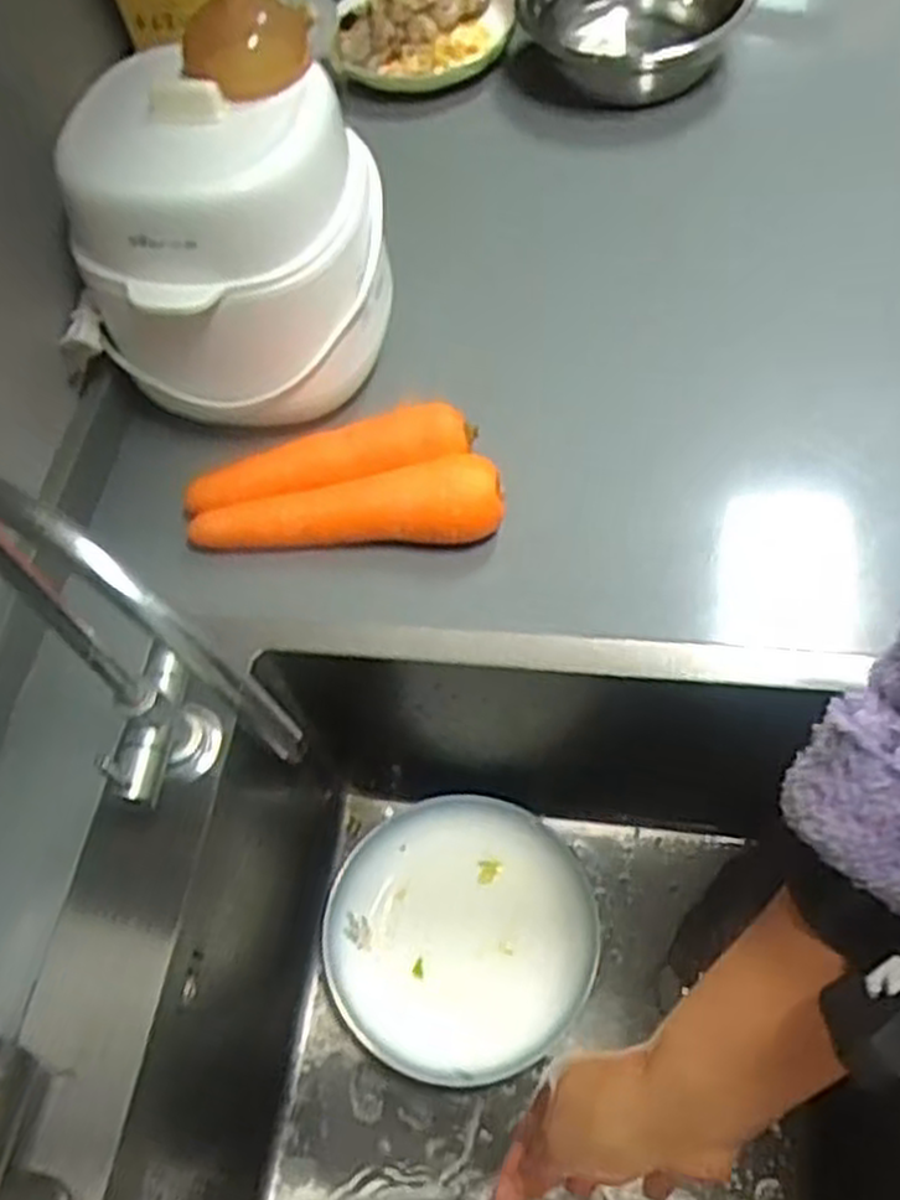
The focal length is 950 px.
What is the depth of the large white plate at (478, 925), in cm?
67.1
